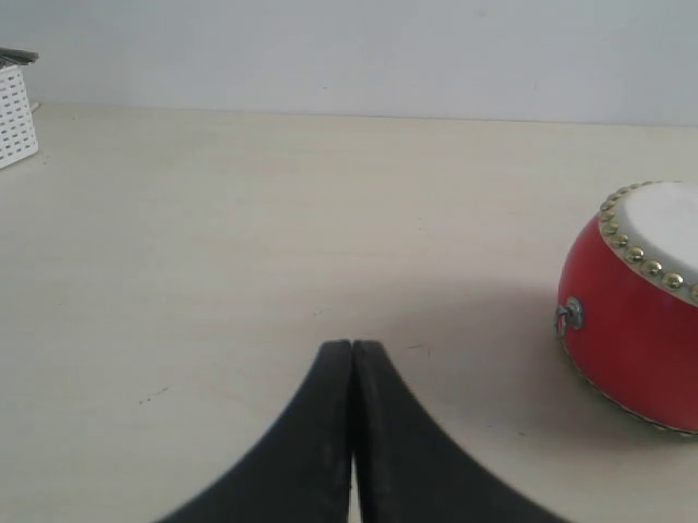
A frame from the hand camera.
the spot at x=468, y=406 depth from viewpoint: 32.0cm
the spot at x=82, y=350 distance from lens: 34.5cm
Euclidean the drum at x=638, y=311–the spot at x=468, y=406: 10.8cm
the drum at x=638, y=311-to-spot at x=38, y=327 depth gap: 8.3cm
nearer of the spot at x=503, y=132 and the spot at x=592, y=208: the spot at x=592, y=208
